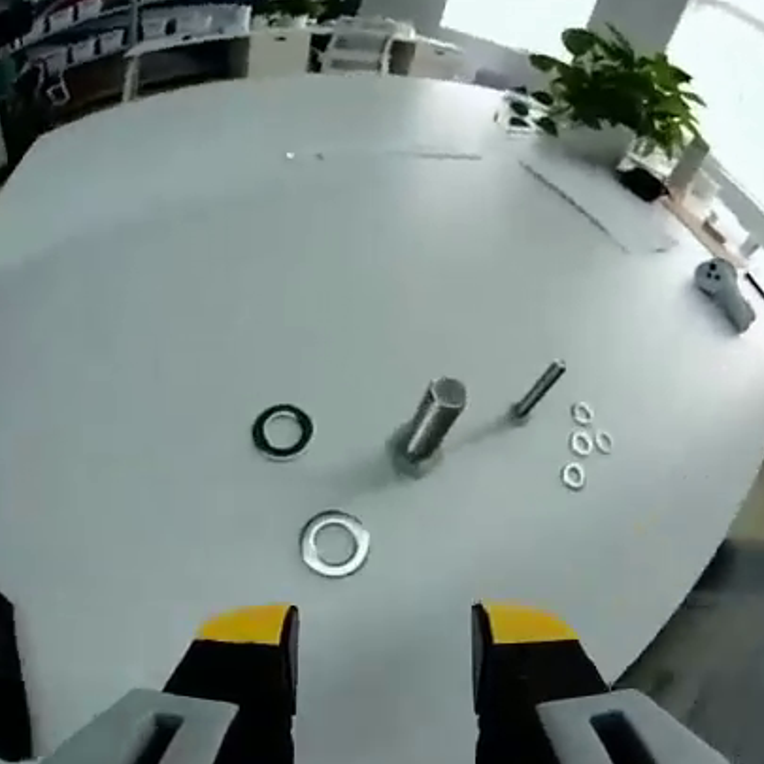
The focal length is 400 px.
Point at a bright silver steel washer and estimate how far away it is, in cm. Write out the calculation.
Position in the image: (334, 542)
Opposite edges: (300, 544), (368, 544)
Size in pixels = 368 − 300 = 68 px
Real size ≈ 3.8 cm
Distance from the camera = focal length × real size / size in pixels = 400 × 3.8 / 68 = 22.4 cm
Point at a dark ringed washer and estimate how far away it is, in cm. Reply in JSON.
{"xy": [283, 431], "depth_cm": 24.6}
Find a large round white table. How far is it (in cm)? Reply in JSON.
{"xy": [166, 274], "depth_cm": 29.7}
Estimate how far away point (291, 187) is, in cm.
38.3
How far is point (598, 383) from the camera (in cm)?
31.1
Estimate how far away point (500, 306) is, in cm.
33.4
